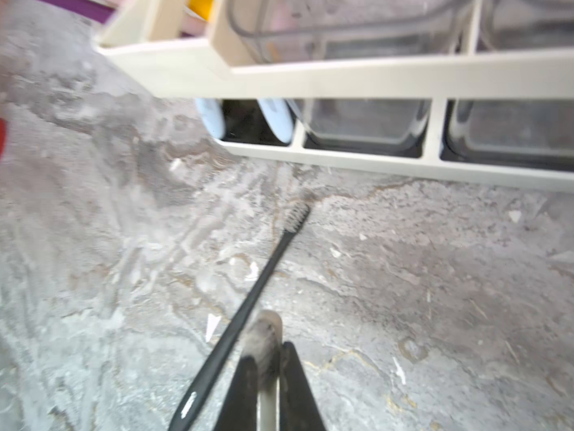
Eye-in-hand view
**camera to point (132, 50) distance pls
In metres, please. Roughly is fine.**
Point (132, 50) lies at roughly 0.11 m from the camera.

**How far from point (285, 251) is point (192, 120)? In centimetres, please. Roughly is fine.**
The actual distance between point (192, 120) and point (285, 251) is close to 14 cm.

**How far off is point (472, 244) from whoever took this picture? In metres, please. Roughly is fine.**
In this image, the depth of point (472, 244) is roughly 0.16 m.

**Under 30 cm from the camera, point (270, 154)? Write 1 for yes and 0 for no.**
1

